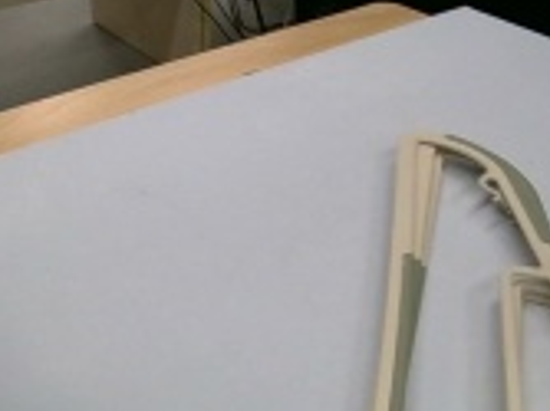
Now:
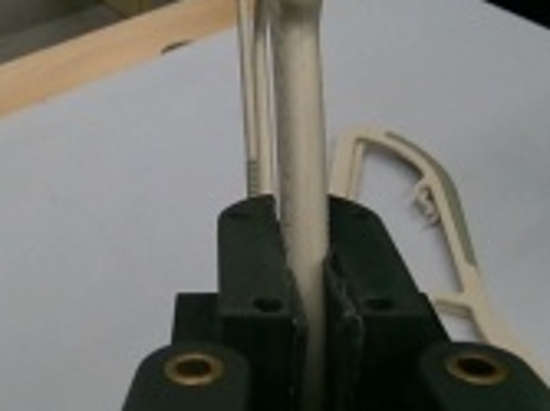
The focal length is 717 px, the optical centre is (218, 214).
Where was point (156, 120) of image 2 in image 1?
[236, 129]
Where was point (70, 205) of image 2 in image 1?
[157, 197]
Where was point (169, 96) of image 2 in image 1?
[248, 111]
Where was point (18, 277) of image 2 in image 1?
[108, 255]
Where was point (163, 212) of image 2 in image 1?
[244, 205]
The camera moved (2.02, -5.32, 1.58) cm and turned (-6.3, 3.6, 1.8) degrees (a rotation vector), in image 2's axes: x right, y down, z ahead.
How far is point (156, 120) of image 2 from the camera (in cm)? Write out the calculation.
Match in image 1: (236, 129)
Lens distortion: small
With the camera's turn undone = (236, 129) rotated by (6.3, -3.6, -1.8) degrees = (187, 48)
Shift in y = 48 − 120 = -72 px
Pixels from centre = 48 − 214 = -166 px
Depth = (focal length × move down − pixels from centre × move ahead) / shift = (717 × (-5.32) − (-166) × 1.58) / (-72) = (-3814.44 − (-262.28)) / (-72) = -3552.16 / (-72) = 49.3 cm
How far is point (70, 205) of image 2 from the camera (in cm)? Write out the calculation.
Match in image 1: (157, 197)
Lens distortion: small
With the camera's turn undone = (157, 197) rotated by (6.3, -3.6, -1.8) degrees = (109, 120)
Shift in y = 120 − 205 = -85 px
Pixels from centre = 120 − 214 = -94 px
Depth = (focal length × move down − pixels from centre × move ahead) / shift = (717 × (-5.32) − (-94) × 1.58) / (-85) = (-3814.44 − (-148.52)) / (-85) = -3665.92 / (-85) = 43.1 cm
